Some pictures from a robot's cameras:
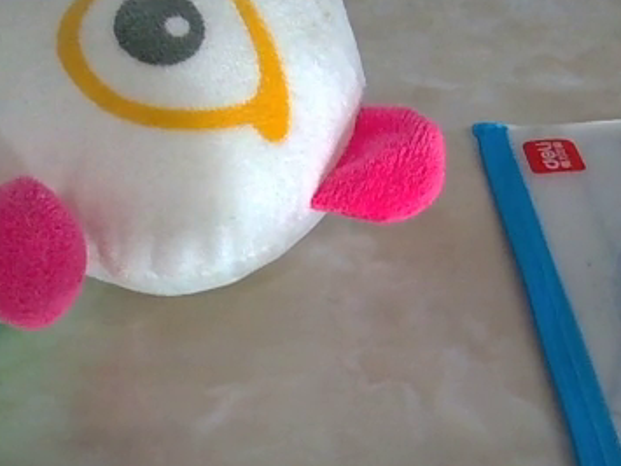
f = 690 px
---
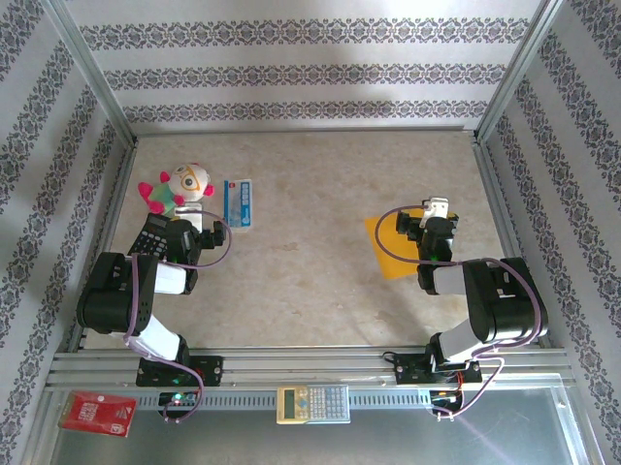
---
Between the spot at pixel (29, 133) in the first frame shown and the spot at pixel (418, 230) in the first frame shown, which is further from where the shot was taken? The spot at pixel (418, 230) in the first frame shown
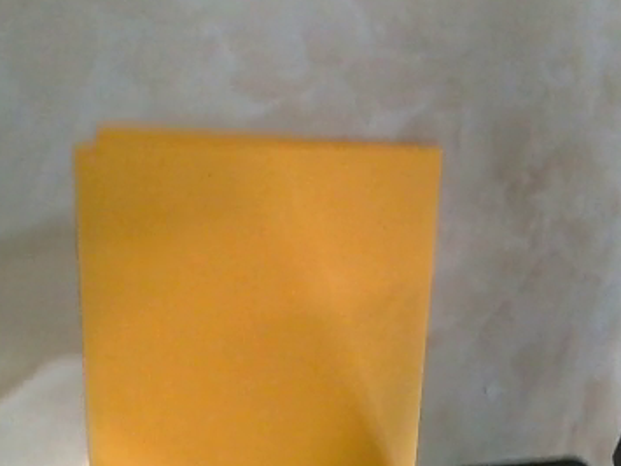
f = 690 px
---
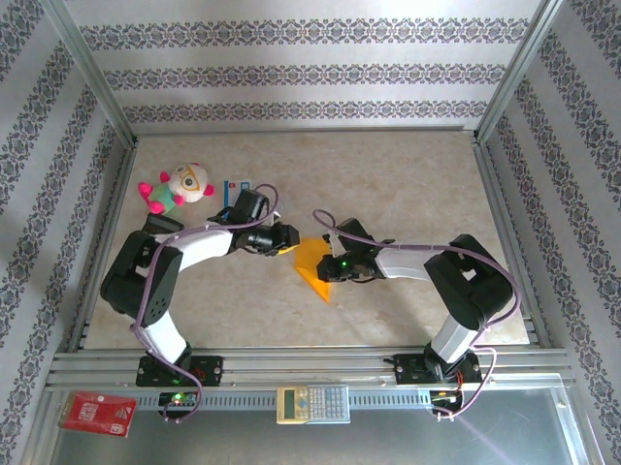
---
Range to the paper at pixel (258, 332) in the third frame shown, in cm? Roughly 15.1 centimetres
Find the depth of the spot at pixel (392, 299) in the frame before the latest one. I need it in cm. Roughly 18.1 centimetres
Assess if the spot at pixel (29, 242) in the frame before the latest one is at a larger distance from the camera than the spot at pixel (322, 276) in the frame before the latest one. No
